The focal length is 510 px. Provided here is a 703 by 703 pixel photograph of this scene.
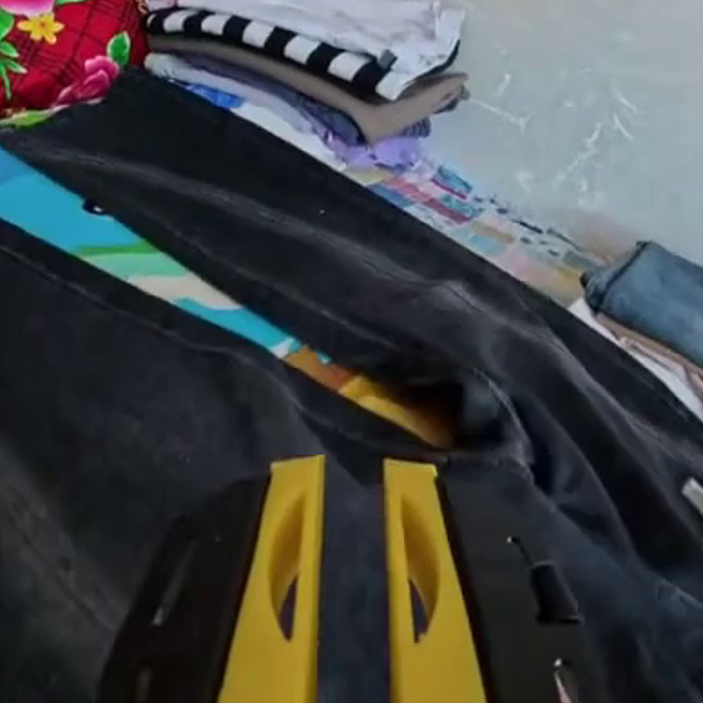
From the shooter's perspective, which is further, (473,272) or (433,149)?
(433,149)

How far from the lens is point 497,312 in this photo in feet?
2.26

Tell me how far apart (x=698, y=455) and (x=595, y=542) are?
32.0cm

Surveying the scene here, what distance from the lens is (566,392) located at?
1.830ft

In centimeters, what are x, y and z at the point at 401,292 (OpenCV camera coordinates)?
(6.2, -7.5, 64.4)

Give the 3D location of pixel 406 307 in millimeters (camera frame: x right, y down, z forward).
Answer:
(66, -54, 618)

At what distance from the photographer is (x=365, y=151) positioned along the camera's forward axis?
1.03m

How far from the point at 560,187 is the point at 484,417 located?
3.031 feet

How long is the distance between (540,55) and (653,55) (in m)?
0.25

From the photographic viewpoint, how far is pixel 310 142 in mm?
943

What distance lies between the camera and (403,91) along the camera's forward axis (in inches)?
36.67

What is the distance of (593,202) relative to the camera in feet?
3.79

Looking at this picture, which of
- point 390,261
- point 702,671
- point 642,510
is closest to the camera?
point 702,671

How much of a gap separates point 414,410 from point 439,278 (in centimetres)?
31.3

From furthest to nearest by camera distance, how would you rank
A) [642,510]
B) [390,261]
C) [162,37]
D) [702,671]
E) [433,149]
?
[433,149] → [162,37] → [390,261] → [642,510] → [702,671]

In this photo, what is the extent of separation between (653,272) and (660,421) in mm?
358

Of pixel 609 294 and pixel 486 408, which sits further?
pixel 609 294

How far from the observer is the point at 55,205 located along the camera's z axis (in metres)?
0.67

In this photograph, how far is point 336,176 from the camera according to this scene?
0.89 metres

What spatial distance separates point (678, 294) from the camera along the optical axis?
2.666 feet

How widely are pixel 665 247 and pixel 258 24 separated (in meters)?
1.00

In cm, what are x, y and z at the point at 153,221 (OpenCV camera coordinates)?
(-27.2, -18.8, 68.0)
